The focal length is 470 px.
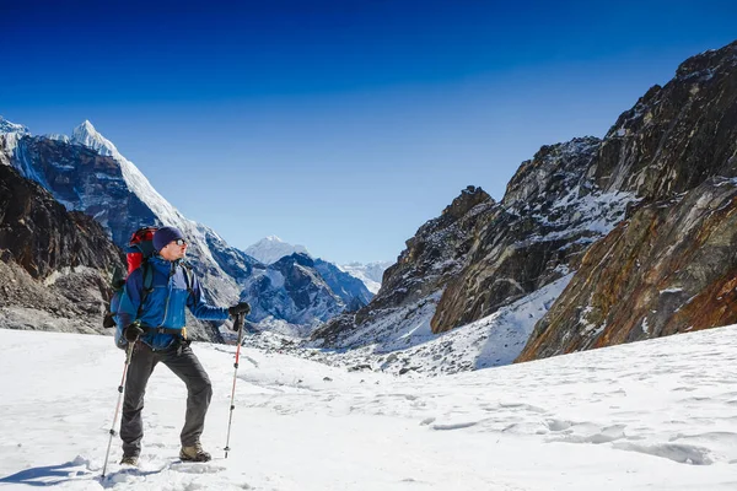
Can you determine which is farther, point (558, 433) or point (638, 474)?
point (558, 433)

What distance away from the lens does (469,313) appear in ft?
190

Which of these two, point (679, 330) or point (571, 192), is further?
point (571, 192)

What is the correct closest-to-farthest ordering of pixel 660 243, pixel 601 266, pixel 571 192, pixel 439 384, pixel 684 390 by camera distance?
pixel 684 390 → pixel 439 384 → pixel 660 243 → pixel 601 266 → pixel 571 192

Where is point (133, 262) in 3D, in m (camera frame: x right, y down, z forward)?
(-2.65, 0.19, 5.30)

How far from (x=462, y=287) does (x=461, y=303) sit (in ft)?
10.6

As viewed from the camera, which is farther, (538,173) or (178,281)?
(538,173)

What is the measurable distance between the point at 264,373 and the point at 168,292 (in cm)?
1226

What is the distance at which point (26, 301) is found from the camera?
225 feet

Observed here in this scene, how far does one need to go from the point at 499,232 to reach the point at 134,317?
6718 cm

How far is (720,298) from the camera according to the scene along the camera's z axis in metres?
17.0

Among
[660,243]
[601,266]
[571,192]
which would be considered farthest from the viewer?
[571,192]

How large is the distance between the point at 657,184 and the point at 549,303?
15278 mm

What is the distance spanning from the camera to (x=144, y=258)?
5316 millimetres

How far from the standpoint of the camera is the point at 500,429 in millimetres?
6434

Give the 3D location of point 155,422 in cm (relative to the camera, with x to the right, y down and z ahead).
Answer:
(-337, 281, 745)

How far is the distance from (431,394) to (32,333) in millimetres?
19556

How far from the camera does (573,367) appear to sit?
11773 mm

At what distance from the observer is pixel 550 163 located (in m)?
73.6

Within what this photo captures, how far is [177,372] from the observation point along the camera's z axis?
532 cm

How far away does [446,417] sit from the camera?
7.47m

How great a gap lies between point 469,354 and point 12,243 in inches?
3062

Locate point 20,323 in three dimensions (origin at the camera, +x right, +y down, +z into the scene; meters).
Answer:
(-45.27, 10.14, 61.22)
